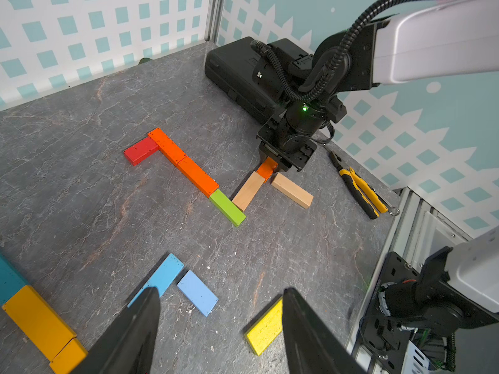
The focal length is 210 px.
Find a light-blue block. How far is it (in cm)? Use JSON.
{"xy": [197, 293], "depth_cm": 30.9}
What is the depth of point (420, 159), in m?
0.498
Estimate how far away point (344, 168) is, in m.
0.512
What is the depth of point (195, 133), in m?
0.479
